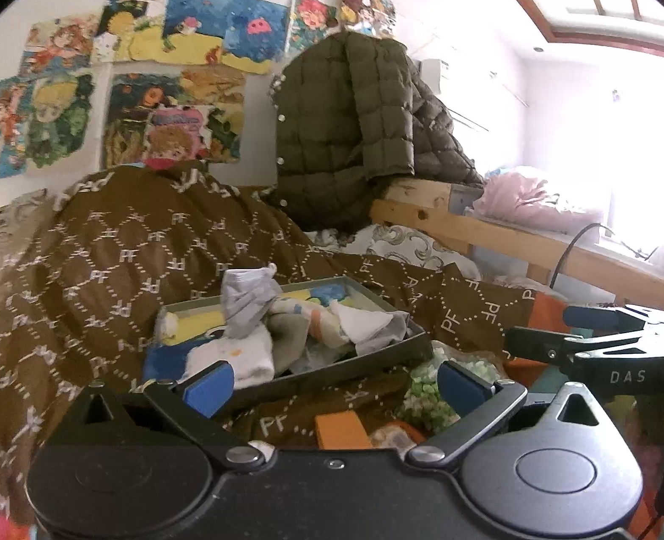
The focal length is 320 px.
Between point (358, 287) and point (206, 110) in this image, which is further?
point (206, 110)

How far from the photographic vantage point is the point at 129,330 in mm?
424

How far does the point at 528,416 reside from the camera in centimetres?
7.6

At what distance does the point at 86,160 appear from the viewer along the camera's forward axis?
2.590ft

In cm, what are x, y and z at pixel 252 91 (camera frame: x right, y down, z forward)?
(-31.1, -70.2, 106.7)

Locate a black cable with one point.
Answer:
(565, 254)

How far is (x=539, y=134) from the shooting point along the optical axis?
229.5 centimetres

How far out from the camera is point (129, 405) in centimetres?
7.5

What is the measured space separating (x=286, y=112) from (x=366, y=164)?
334 millimetres

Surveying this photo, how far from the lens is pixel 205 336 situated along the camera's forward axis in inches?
18.56

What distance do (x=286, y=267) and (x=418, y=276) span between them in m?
0.266

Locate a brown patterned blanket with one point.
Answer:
(121, 258)

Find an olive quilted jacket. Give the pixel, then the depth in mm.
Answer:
(353,131), 856 mm

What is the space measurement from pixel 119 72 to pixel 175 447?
1.241 metres

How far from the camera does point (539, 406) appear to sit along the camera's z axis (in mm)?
75

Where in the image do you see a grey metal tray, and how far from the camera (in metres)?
(332, 371), 0.355 metres

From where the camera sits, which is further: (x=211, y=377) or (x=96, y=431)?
(x=211, y=377)

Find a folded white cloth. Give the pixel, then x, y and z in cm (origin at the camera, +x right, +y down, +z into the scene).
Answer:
[362, 323], at (3.8, 6.8, 39.6)

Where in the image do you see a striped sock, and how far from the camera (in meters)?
(298,319), 0.356 meters

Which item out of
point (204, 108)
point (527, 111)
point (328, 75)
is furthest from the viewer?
point (527, 111)

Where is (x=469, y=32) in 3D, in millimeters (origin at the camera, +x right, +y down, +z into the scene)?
(988, -1763, 1663)

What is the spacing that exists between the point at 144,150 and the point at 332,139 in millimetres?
655

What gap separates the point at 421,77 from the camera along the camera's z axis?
4.872 feet
